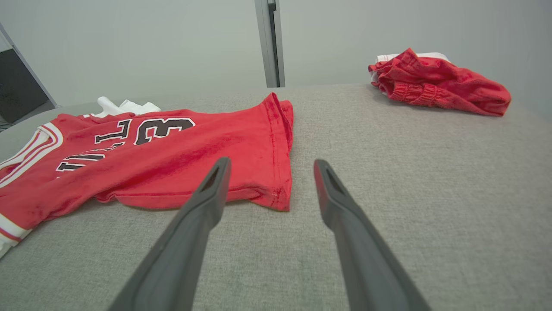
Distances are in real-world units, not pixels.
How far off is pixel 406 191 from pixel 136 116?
1.114 ft

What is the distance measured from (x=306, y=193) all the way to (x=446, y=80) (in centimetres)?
24.8

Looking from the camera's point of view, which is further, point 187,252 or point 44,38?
point 44,38

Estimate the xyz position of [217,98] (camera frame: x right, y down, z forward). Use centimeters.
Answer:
(-10.8, -10.2, 40.2)

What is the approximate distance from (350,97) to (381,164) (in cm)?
16.7

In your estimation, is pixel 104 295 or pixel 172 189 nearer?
pixel 104 295

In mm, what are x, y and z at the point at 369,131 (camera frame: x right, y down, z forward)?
(117, -25, 257)

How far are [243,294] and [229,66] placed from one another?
27.42 inches

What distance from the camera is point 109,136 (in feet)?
0.934

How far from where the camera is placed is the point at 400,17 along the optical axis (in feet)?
1.815

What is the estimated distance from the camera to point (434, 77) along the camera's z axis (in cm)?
27.2

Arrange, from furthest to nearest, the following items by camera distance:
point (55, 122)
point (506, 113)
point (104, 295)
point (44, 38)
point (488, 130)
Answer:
1. point (44, 38)
2. point (55, 122)
3. point (506, 113)
4. point (488, 130)
5. point (104, 295)

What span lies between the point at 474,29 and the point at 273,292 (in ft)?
2.588

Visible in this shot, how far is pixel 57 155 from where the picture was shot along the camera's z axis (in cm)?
27.7

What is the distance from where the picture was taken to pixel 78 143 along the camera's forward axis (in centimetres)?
29.8

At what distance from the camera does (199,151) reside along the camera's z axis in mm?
229

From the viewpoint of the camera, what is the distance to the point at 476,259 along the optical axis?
13.8cm

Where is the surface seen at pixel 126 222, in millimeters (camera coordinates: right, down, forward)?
(-137, 65, 193)

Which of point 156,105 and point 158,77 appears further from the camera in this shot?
point 158,77

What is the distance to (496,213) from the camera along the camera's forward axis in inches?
6.32

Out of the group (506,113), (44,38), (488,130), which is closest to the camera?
(488,130)

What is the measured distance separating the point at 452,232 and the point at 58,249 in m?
0.333

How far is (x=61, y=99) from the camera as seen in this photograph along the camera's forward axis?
924 mm
